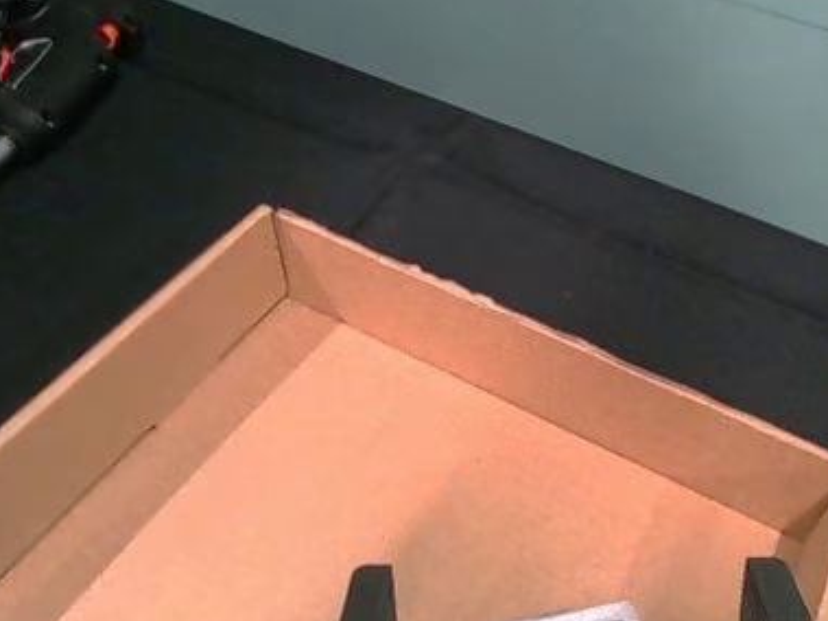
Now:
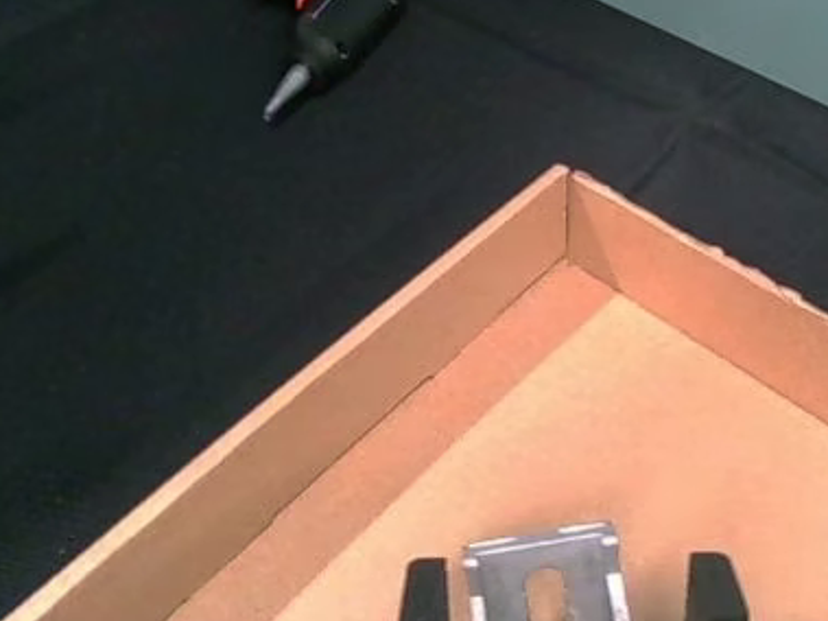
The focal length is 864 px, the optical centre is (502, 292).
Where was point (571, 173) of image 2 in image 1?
[275, 212]
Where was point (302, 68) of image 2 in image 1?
[6, 140]
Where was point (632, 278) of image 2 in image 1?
[349, 307]
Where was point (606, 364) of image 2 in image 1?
[331, 391]
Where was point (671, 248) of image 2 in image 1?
[377, 271]
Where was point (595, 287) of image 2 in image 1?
[318, 321]
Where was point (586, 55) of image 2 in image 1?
[305, 106]
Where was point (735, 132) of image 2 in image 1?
[447, 165]
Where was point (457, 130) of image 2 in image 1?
[177, 186]
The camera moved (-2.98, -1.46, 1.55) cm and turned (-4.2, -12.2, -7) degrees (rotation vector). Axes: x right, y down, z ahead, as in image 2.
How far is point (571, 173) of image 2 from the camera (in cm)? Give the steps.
Same point in image 1: (275, 212)
Lens distortion: small
Without the rotation = (275, 212) rotated by (4.2, 12.2, 7) degrees = (477, 135)
Disparity in x = 477 − 571 = -94 px
Pixels from centre = 477 − 502 = -25 px
Depth = (focal length × move right − pixels from centre × move ahead) / disparity = (864 × (-2.98) − (-25) × 1.55) / (-94) = (-2574.72 − (-38.75)) / (-94) = -2535.97 / (-94) = 27.0 cm
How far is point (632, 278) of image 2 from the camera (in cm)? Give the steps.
Same point in image 1: (349, 307)
Lens distortion: small
Without the rotation = (349, 307) rotated by (4.2, 12.2, 7) degrees = (537, 236)
Disparity in x = 537 − 632 = -95 px
Pixels from centre = 537 − 502 = 35 px
Depth = (focal length × move right − pixels from centre × move ahead) / disparity = (864 × (-2.98) − 35 × 1.55) / (-95) = (-2574.72 − 54.25) / (-95) = -2628.97 / (-95) = 27.7 cm
